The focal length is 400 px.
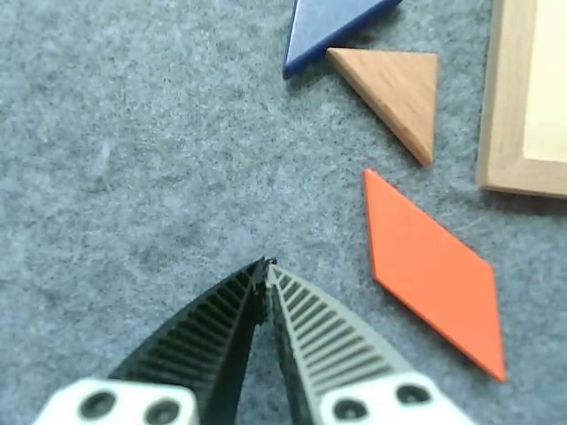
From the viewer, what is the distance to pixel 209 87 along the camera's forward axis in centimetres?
13.6

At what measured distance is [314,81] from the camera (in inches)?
5.30

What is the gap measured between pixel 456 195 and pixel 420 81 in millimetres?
38

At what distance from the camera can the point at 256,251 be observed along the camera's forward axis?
132mm

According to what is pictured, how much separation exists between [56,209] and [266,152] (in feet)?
0.24

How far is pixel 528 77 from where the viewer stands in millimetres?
122

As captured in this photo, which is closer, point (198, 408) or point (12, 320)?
point (198, 408)

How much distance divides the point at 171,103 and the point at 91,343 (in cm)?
8.5

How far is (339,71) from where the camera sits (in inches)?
5.11

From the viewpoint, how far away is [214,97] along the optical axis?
0.14m

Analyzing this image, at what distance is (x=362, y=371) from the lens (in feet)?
0.27

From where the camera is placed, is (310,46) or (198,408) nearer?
(198,408)

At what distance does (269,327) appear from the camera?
128 mm

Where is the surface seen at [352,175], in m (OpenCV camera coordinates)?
(0.022, -0.013, 0.132)

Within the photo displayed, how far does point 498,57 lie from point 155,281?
0.13 metres

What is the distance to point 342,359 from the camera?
0.09 m

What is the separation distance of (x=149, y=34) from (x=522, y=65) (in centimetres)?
12.1

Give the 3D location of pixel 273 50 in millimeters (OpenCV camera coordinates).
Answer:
(-4, -55, 136)

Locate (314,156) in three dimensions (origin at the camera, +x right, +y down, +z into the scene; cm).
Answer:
(1.0, -1.9, 13.3)

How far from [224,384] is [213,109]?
0.09 meters
